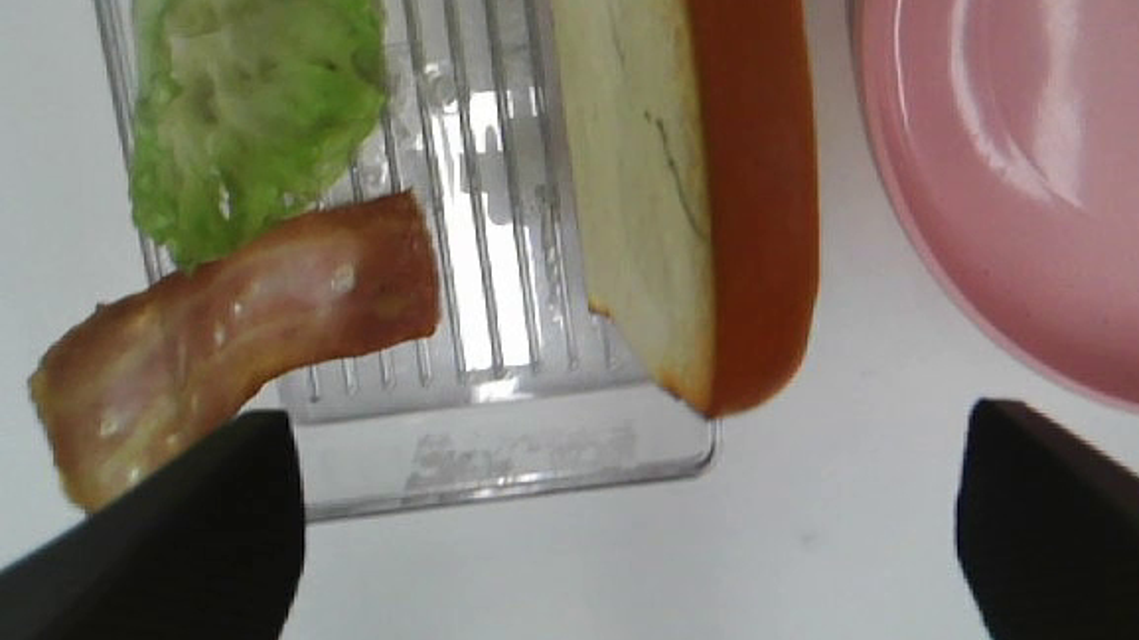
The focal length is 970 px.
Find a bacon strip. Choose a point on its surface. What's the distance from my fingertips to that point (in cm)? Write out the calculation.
Where the fingertips would meet: pixel (627, 474), depth ≈ 12.1 cm
Bacon strip: pixel (164, 364), depth ≈ 22.9 cm
Ahead = object depth - fingertip depth = 22.9 - 12.1 = 10.8 cm
Right of the fingertips ≈ -10.8 cm
Down from the fingertips ≈ 0.2 cm
Distance = √(ahead² + right² + down²) = √(10.8² + (-10.8)² + 0.2²) = 15.3 cm
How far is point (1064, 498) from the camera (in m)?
0.097
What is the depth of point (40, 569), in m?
0.082
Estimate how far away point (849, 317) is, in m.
0.291
